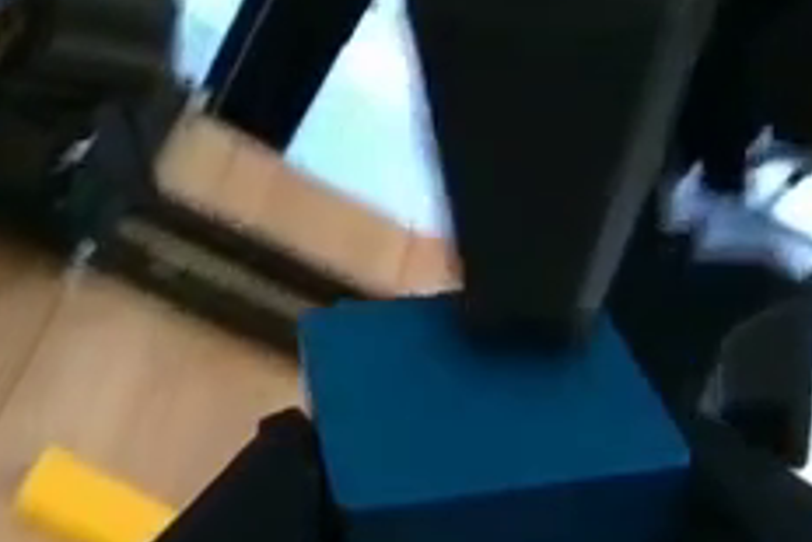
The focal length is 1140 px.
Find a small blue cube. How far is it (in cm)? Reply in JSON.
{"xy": [505, 456], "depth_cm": 9.3}
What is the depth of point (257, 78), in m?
1.009
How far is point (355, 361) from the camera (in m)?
0.106
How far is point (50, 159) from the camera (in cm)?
62.1
